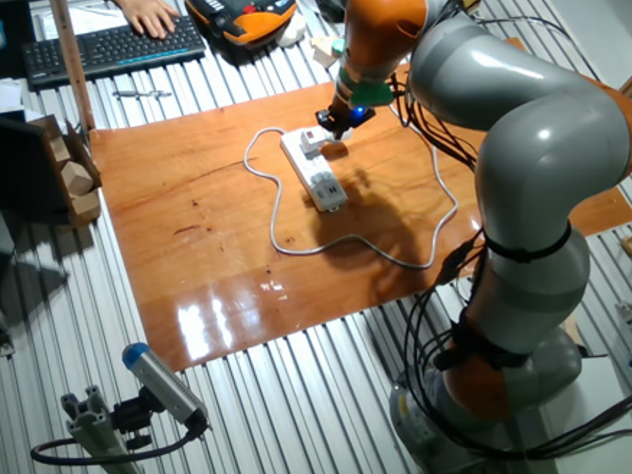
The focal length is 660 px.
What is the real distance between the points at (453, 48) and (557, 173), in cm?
24.4
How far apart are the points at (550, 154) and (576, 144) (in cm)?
3.3
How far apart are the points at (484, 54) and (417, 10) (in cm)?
18.3
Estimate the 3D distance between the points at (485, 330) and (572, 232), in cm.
19.0
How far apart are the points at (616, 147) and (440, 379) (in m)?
0.430
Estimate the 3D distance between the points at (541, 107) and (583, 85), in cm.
7.7
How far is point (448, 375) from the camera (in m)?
0.979
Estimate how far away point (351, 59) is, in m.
1.126
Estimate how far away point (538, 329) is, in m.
0.890
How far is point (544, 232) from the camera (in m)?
0.790
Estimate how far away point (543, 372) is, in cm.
95.7
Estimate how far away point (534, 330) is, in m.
0.891
